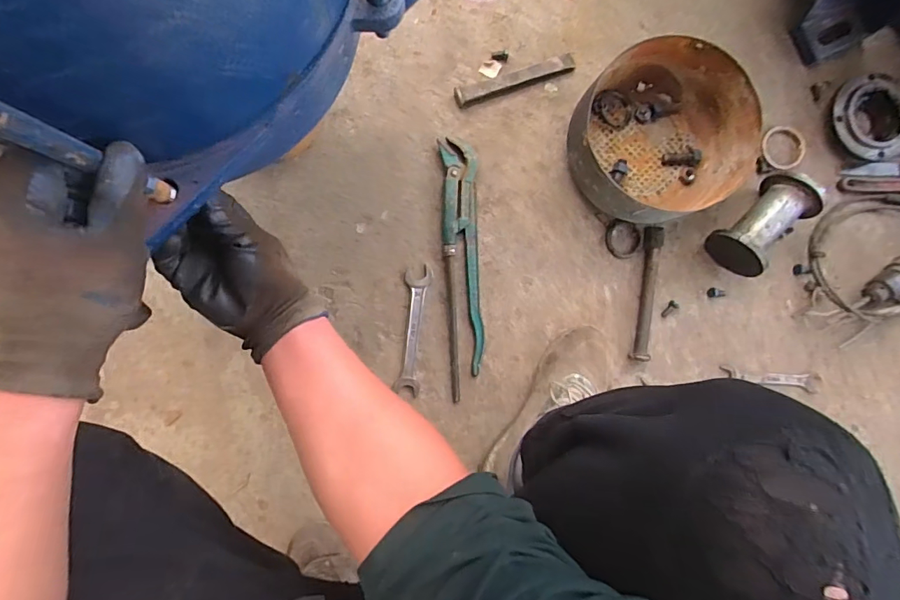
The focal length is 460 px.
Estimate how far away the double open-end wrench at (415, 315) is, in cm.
73.5
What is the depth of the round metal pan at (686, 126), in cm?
71.3
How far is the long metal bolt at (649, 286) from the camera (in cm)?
73.9
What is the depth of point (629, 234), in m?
0.76
